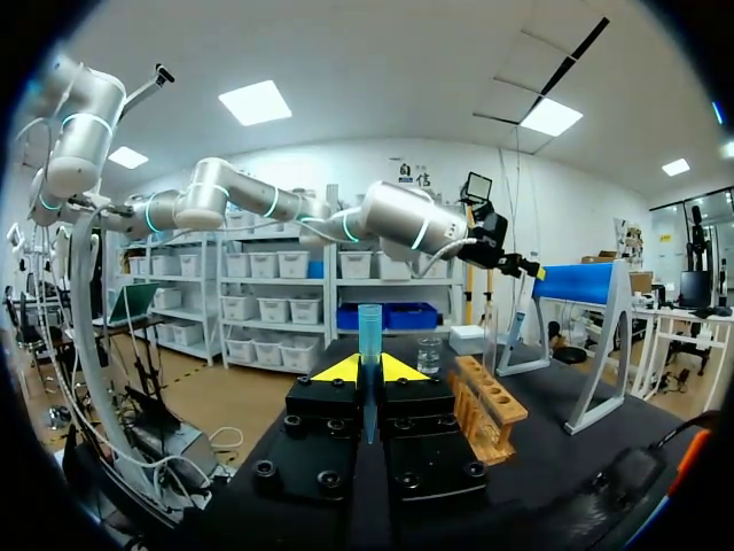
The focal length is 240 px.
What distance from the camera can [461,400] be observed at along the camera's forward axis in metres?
0.326

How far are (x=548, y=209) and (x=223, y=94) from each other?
12.895 ft

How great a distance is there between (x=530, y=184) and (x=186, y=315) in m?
4.517

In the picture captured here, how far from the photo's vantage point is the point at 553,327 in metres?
1.531

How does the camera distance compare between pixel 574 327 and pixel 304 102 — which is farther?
pixel 574 327

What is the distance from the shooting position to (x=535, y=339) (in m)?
2.413

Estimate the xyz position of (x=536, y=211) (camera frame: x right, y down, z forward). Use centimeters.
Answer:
(209.4, -72.9, 251.2)

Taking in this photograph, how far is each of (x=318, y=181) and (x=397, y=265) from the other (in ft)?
4.706

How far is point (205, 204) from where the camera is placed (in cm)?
47.0

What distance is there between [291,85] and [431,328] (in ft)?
8.106

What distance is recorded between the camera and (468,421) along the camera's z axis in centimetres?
27.5

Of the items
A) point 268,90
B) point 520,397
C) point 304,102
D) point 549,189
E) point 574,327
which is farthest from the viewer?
point 549,189

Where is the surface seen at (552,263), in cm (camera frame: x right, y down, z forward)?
(231.2, -7.2, 247.9)

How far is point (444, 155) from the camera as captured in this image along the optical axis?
2.568 metres

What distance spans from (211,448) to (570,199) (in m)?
4.384

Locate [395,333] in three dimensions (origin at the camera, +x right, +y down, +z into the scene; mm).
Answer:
(204, 565, 2072)

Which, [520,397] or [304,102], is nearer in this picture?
[520,397]

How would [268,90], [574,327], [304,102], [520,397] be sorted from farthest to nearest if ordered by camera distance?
[574,327]
[304,102]
[268,90]
[520,397]

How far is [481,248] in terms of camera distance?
410mm

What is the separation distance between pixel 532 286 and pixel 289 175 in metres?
2.817

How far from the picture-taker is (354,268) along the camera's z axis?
2074 millimetres

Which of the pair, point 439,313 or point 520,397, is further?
point 439,313

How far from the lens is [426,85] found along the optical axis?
1637mm
